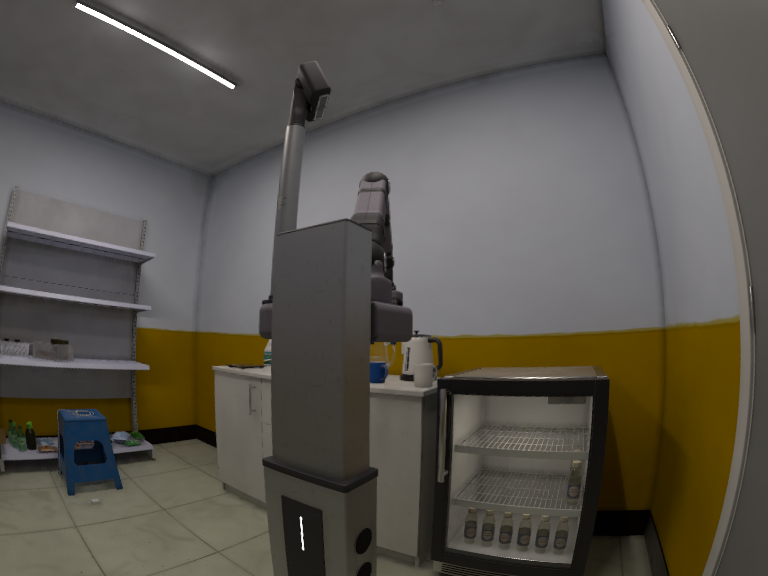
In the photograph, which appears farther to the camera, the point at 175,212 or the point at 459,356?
the point at 175,212

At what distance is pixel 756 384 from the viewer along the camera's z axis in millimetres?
459

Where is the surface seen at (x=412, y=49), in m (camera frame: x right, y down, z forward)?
(0.161, -1.348, 1.747)

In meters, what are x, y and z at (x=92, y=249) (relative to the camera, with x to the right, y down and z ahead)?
(-2.139, -0.282, 2.060)

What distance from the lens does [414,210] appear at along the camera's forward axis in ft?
6.755

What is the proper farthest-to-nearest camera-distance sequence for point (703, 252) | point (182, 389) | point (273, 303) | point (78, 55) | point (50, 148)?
point (182, 389), point (50, 148), point (78, 55), point (703, 252), point (273, 303)

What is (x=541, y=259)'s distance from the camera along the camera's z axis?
5.442 feet

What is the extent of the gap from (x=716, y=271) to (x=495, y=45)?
1.648 meters

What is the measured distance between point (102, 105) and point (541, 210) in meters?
3.035

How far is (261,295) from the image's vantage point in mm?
2640

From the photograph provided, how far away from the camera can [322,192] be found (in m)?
2.453

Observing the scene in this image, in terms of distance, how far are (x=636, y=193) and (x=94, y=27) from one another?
301.3 centimetres

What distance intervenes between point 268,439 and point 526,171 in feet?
6.400

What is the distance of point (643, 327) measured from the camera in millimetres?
1362

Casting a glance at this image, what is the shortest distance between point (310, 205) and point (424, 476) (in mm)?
1909

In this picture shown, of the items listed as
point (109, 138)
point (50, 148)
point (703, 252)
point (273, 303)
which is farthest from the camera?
point (109, 138)

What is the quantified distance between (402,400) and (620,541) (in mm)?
1314

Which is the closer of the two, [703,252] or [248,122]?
[703,252]

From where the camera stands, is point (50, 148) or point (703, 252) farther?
point (50, 148)

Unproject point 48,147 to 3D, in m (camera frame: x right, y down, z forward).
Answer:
(-2.630, -1.102, 1.830)

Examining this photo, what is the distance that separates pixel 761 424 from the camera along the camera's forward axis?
0.411 metres

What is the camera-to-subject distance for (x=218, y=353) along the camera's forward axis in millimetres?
2857

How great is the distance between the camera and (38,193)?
180.1 centimetres
